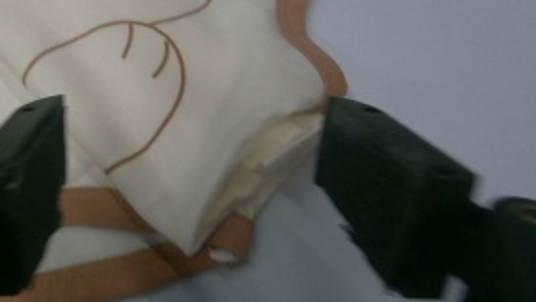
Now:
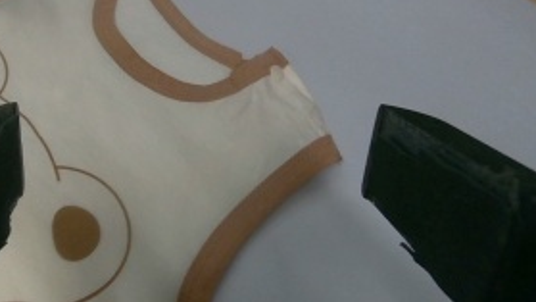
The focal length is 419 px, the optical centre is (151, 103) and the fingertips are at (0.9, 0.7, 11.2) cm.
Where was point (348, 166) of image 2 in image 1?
out of view
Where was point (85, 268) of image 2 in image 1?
out of view
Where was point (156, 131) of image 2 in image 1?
out of view
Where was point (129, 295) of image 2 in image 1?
[225, 12]
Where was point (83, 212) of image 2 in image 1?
out of view
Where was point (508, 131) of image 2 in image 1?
out of view
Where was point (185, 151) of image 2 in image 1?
out of view
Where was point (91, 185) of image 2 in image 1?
out of view
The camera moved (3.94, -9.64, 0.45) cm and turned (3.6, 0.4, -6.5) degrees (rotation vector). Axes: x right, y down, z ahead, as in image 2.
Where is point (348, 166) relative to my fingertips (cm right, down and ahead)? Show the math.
Match in image 1: out of view, so can't triangulate
Estimated depth ≈ 19.4 cm
Right of the camera = (x − centre x) × depth ÷ focal length = (348 − 151) × 19.4 ÷ 419 = 9.1 cm
Down from the camera = (y − centre y) × depth ÷ focal length = (166 − 103) × 19.4 ÷ 419 = 2.9 cm
From the fingertips = (right, down, depth) − fingertips = (9.1, 2.9, 19.4) − (0.9, 0.7, 11.2) = (8.2, 2.2, 8.2) cm
If I closed now, would that point be between the fingertips? no
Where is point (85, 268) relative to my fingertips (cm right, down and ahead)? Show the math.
Match in image 1: out of view, so can't triangulate
Estimated depth ≈ 16.5 cm
Right of the camera = (x − centre x) × depth ÷ focal length = (85 − 151) × 16.5 ÷ 419 = -2.6 cm
Down from the camera = (y − centre y) × depth ÷ focal length = (268 − 103) × 16.5 ÷ 419 = 6.5 cm
From the fingertips = (right, down, depth) − fingertips = (-2.6, 6.5, 16.5) − (0.9, 0.7, 11.2) = (-3.5, 5.8, 5.3) cm
If I closed now, would that point be between the fingertips? no
